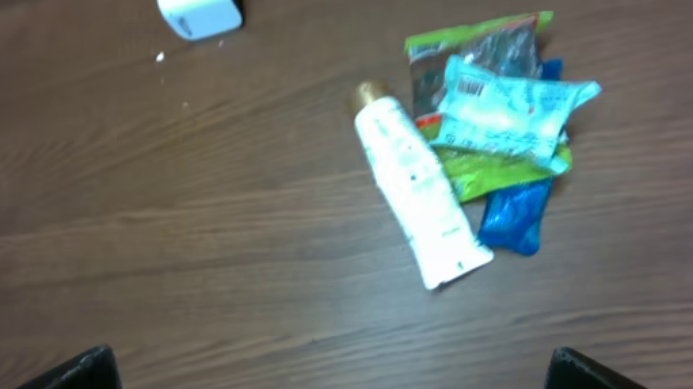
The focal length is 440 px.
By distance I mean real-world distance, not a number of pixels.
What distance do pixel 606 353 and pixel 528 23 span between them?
297 millimetres

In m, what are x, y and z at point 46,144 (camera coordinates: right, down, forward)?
(-0.424, -0.071, 0.605)

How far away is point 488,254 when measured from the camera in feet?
1.360

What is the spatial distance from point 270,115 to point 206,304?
23.0 cm

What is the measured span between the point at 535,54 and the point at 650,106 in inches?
4.94

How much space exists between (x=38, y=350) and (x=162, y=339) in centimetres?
18.5

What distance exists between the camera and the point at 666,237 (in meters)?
0.390

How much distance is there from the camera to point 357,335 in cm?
43.8

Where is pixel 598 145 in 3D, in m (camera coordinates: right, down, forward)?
(0.237, -0.046, 0.422)

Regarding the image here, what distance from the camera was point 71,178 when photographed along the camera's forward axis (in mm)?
580

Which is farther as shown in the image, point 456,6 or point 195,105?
point 195,105

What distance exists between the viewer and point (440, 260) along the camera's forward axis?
408 mm

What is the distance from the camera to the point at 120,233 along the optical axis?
0.539 m

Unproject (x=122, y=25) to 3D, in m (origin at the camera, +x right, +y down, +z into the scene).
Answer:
(-0.318, -0.241, 0.618)

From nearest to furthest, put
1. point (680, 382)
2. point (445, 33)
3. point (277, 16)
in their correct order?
point (680, 382) → point (445, 33) → point (277, 16)

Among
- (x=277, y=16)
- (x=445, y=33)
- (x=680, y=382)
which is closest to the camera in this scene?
(x=680, y=382)

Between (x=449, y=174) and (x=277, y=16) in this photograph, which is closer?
(x=449, y=174)

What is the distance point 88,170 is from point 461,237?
486 mm

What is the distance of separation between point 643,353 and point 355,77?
1.254 feet

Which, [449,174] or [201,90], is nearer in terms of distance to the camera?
[449,174]

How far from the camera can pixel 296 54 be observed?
0.533 m

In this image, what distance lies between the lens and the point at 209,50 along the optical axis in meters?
0.568

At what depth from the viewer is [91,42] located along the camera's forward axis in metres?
0.626
